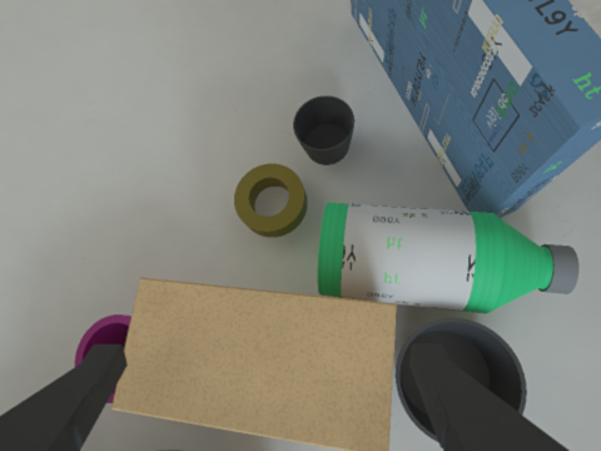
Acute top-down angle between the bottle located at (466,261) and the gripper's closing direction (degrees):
8
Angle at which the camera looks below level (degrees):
72
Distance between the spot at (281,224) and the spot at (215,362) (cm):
15.4
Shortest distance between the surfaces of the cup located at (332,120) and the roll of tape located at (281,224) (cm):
1.8
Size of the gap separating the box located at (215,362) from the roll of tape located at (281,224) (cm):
5.5
